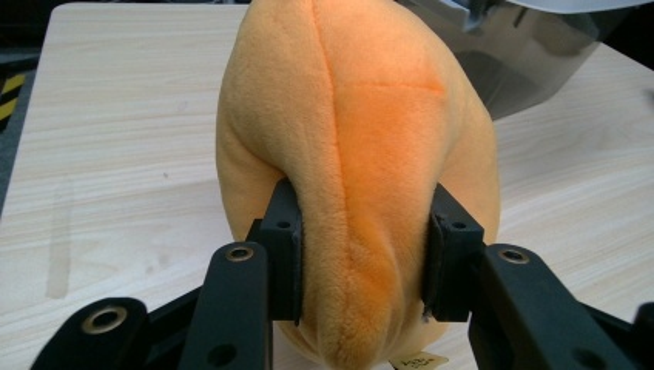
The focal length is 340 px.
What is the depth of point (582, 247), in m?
0.26
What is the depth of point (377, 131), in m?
0.08
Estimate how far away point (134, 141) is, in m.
0.25
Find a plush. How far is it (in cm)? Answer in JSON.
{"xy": [352, 114], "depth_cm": 8.1}
